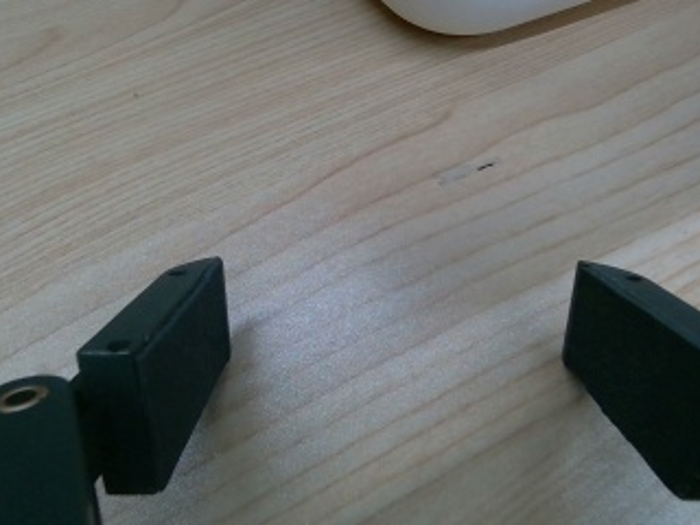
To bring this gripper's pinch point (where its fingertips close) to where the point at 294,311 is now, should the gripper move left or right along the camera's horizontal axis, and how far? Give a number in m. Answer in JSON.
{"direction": "left", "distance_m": 0.023}

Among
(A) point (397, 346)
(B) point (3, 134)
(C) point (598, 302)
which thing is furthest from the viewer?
(B) point (3, 134)

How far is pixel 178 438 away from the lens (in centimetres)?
7.1

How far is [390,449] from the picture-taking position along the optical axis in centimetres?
9.4

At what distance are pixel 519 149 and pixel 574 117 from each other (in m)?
0.023

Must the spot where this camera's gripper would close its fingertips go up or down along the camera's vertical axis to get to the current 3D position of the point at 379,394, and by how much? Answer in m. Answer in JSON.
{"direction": "down", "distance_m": 0.021}

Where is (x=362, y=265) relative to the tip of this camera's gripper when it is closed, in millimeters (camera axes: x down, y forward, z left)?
(-6, 1, 8)

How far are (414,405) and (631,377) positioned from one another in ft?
0.135

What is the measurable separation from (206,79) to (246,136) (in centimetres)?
2.7

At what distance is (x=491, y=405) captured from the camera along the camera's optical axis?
9.8 centimetres

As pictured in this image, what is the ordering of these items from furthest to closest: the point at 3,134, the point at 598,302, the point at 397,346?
the point at 3,134 → the point at 397,346 → the point at 598,302

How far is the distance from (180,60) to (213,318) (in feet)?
0.332

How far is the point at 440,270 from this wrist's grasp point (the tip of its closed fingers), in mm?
12

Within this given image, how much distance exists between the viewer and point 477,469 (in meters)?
0.092

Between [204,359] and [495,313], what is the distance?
6.4cm

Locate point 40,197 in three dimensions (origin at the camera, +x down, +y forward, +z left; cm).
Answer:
(-1.7, 12.2, 8.1)

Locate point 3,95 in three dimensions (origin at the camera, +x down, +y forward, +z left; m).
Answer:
(-0.050, 0.140, 0.104)

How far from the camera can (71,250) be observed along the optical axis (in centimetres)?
11.5

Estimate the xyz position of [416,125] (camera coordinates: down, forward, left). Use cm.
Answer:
(-3.9, 13.6, -1.9)

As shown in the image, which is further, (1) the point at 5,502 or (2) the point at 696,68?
(2) the point at 696,68

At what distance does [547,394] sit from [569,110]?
0.087m

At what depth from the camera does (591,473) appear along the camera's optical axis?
0.302 feet

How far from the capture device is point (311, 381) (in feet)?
0.330

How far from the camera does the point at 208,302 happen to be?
8.3 cm

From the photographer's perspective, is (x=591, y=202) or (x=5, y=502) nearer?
(x=5, y=502)

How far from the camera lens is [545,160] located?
0.427 feet
